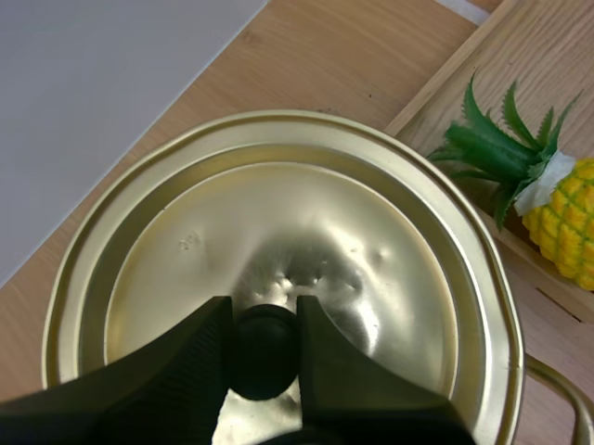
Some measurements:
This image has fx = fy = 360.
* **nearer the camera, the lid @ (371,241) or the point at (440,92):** The lid @ (371,241)
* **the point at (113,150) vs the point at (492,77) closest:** The point at (492,77)
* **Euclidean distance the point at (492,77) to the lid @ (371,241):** 17 centimetres
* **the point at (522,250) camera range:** 20 centimetres
